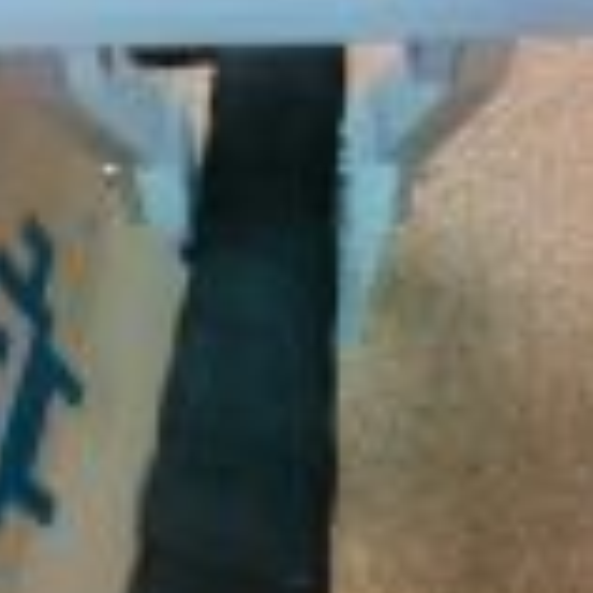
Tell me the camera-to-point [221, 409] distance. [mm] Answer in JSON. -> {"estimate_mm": 118}
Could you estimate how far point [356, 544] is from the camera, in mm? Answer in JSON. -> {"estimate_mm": 264}
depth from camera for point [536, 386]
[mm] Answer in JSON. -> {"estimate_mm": 284}
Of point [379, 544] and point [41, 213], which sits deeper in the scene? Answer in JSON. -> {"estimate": "point [379, 544]"}
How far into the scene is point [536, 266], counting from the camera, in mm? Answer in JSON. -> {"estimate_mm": 311}
